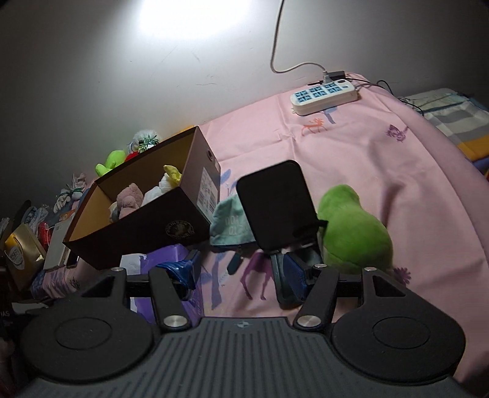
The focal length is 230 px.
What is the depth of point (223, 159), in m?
0.524
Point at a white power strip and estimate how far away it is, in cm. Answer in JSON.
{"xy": [316, 98], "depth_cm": 49.9}
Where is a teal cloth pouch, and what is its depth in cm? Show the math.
Position in the image: (229, 227)
Edges: (218, 203), (234, 245)
Apparent size = √((234 - 218)² + (245 - 203)²) = 45 px
Real size ≈ 6.6 cm
Depth = focal length × real size / apparent size = 230 × 6.6 / 45 = 33.7 cm
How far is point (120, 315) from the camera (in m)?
0.053
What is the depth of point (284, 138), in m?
0.479
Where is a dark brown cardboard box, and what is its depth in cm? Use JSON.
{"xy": [179, 216], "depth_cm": 32.3}
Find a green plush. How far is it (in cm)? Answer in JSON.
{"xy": [357, 242], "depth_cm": 18.2}
